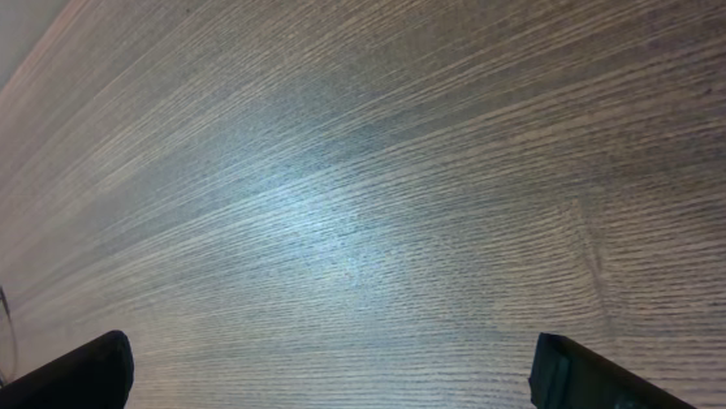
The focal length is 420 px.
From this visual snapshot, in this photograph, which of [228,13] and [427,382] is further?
[228,13]

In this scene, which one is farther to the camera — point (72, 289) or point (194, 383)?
point (72, 289)

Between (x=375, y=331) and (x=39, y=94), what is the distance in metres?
0.42

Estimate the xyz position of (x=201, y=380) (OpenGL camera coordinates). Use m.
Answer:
(-0.122, -0.132, -0.311)

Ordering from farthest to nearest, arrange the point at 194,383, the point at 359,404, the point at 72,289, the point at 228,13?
1. the point at 72,289
2. the point at 194,383
3. the point at 228,13
4. the point at 359,404

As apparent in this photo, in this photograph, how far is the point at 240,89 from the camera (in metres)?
0.26

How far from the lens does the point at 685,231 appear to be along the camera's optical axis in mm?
155

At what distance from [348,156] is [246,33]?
0.348ft

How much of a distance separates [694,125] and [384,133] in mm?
121

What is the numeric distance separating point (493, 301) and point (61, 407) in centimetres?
16.6

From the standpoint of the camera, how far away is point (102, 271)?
373mm

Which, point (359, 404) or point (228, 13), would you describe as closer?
point (359, 404)

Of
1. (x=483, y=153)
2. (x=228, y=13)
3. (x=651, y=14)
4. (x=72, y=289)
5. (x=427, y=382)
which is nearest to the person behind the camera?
(x=651, y=14)

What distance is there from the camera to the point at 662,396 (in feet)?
0.23

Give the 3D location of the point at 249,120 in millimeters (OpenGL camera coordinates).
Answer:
(-71, 53, -260)

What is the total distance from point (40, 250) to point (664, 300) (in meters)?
0.54

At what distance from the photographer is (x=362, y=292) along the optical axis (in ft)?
0.75

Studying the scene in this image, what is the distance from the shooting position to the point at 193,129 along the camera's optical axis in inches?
11.35

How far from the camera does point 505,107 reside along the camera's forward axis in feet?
0.60

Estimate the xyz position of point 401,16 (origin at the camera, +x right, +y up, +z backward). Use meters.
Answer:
(0.018, 0.090, -0.202)

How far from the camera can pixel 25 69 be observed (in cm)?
42.3

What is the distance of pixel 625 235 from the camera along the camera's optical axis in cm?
16.5

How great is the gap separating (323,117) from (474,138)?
0.08m
